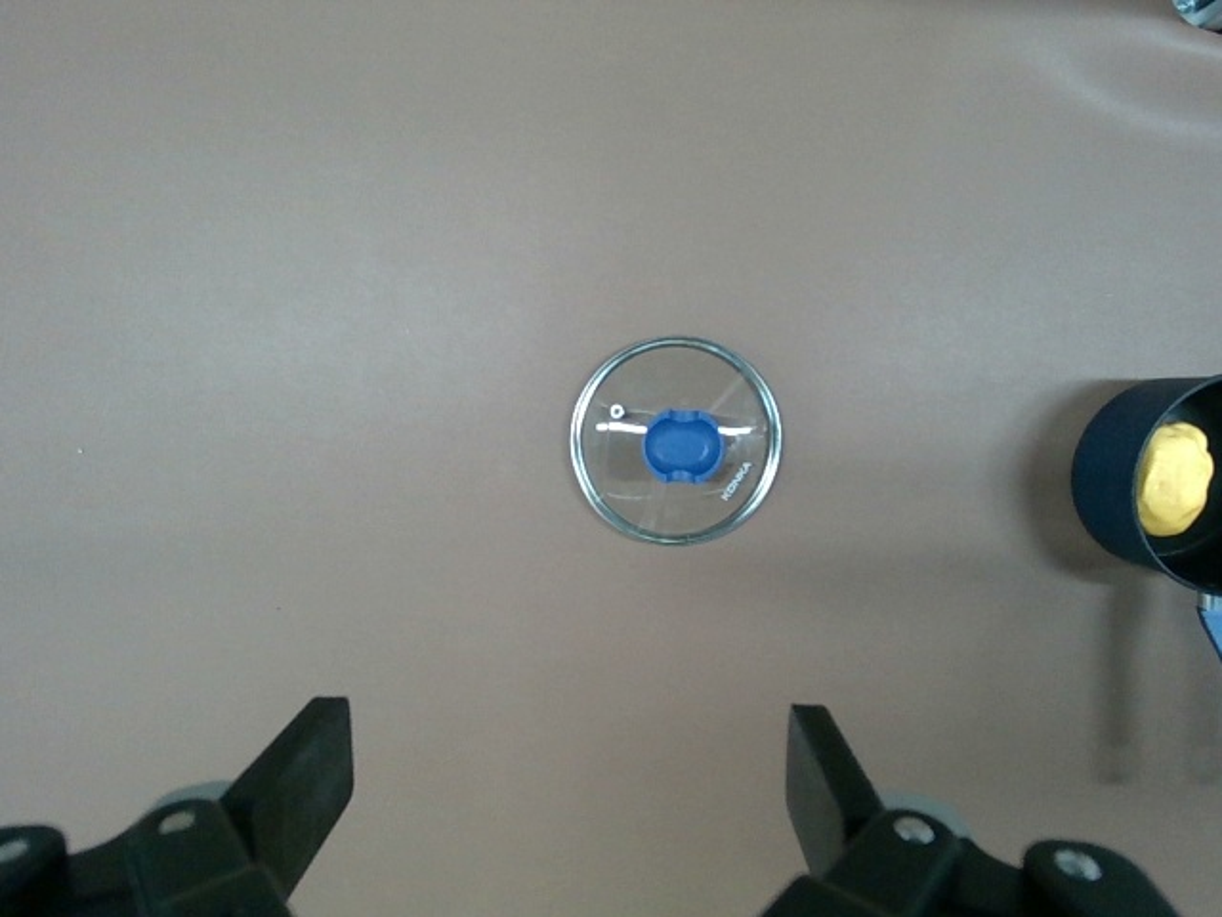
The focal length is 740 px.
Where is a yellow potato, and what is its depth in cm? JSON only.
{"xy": [1177, 463], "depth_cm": 57.9}
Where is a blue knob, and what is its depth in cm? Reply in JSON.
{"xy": [684, 447], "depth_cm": 56.0}
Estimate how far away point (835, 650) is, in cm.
63.5
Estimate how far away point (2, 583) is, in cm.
61.6
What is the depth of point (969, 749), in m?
0.65
